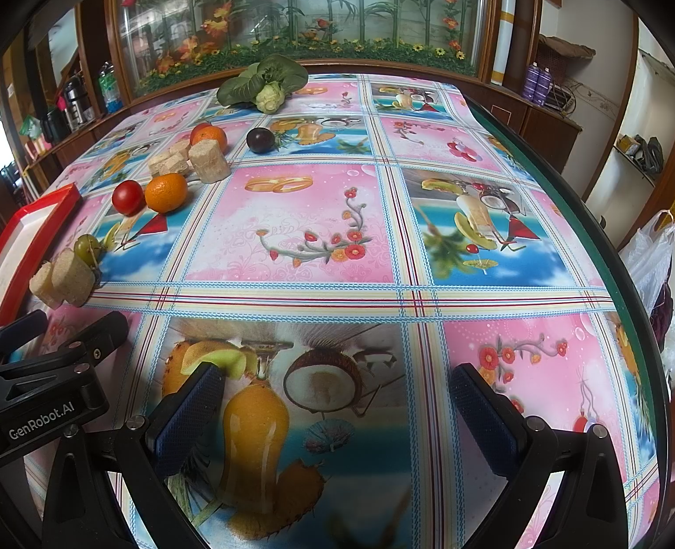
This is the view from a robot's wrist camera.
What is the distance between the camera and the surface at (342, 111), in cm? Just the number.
32.4
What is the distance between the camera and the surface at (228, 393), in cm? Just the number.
10.3
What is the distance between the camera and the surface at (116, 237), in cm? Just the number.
16.9
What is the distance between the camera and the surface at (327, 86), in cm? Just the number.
37.9
